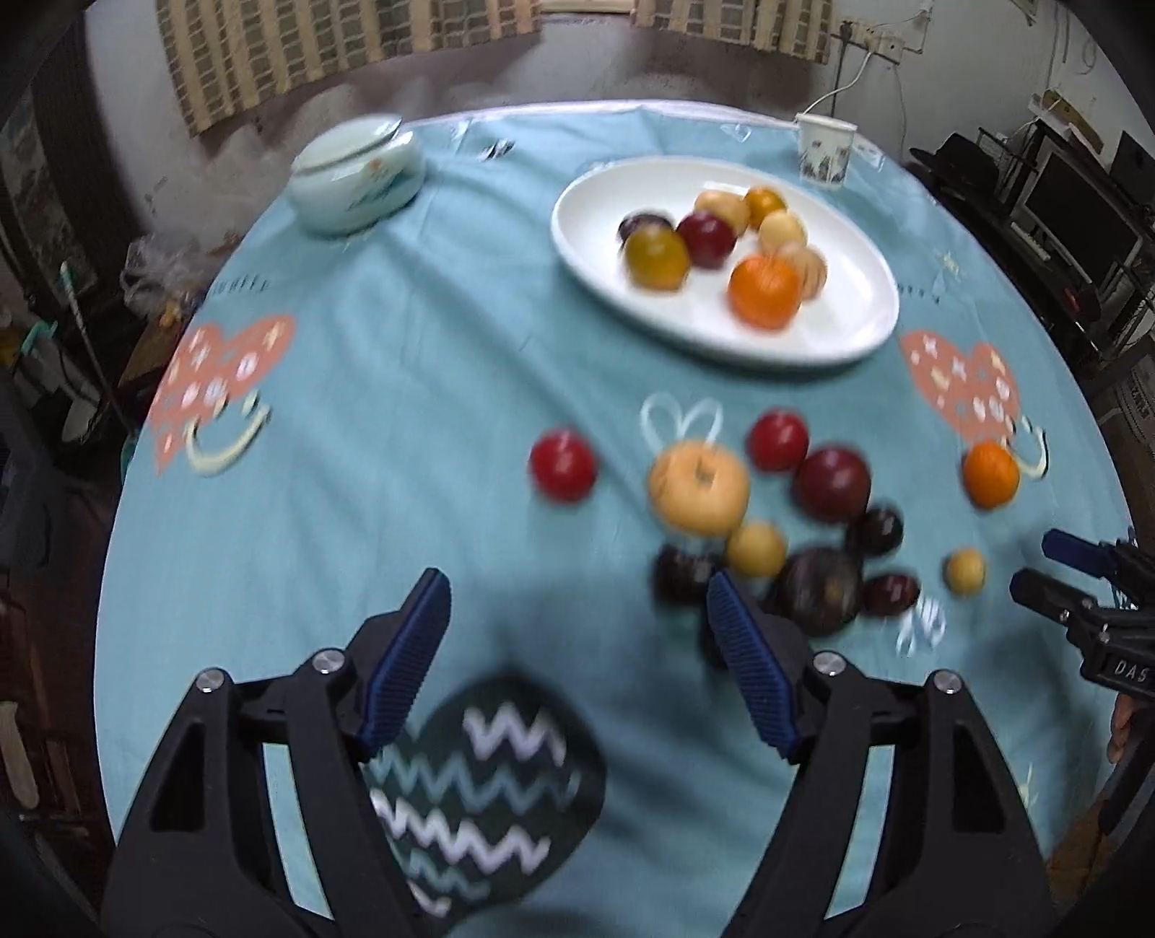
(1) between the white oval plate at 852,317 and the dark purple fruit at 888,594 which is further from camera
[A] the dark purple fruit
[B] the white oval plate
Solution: [B]
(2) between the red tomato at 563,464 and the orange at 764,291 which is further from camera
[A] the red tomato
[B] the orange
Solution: [B]
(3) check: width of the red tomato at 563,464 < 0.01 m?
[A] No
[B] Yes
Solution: [A]
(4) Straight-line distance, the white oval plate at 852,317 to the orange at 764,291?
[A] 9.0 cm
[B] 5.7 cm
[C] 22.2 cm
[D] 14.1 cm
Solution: [A]
